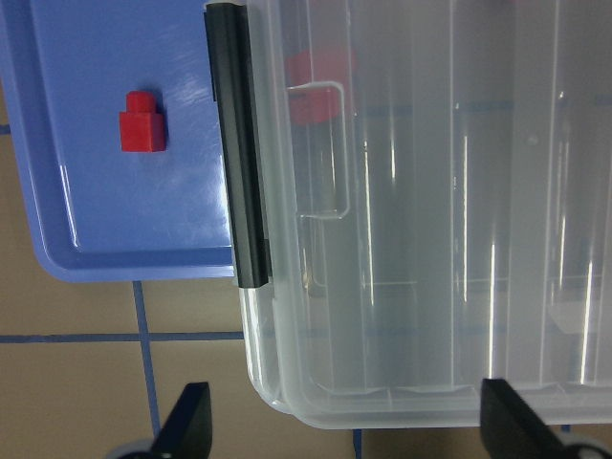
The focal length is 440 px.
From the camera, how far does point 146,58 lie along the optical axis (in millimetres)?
438

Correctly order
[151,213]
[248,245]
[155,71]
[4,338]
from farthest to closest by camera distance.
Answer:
[4,338] > [151,213] > [155,71] > [248,245]

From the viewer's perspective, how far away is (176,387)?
0.52 meters

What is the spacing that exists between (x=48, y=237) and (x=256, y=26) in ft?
1.10

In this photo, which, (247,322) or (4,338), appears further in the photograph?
(4,338)

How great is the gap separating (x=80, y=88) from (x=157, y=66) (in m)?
0.08

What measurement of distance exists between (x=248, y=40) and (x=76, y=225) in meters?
0.32

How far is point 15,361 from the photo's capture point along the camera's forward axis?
525 mm

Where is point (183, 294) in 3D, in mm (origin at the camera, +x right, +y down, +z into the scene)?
(-139, 70, 493)

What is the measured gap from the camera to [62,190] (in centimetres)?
47.1

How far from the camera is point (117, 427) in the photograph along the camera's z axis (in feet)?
1.77

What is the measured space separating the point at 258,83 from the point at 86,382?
438 mm

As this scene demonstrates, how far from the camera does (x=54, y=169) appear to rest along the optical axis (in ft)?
1.52

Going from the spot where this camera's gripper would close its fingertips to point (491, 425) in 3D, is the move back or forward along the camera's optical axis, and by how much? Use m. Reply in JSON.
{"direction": "back", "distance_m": 0.023}

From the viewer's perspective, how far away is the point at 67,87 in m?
0.45

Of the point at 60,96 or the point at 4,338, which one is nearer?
the point at 60,96

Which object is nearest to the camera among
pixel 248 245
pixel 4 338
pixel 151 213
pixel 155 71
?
pixel 248 245

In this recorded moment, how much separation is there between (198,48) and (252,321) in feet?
0.92

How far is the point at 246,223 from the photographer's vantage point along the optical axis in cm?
29.0

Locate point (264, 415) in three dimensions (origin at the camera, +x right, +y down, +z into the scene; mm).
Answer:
(-52, 218, 524)

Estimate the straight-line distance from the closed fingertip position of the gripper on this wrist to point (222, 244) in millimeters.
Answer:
338

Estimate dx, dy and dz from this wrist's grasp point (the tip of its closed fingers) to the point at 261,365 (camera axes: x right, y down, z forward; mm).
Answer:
(-46, 39, 160)

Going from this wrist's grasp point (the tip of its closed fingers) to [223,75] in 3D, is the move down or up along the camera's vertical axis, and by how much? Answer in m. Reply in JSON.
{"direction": "up", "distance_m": 0.152}

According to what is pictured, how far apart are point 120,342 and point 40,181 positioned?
19.8 cm

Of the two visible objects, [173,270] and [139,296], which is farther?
[139,296]

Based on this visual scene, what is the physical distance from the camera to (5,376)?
20.90 inches

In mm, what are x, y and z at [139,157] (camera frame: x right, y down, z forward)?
(-176, -77, 461)
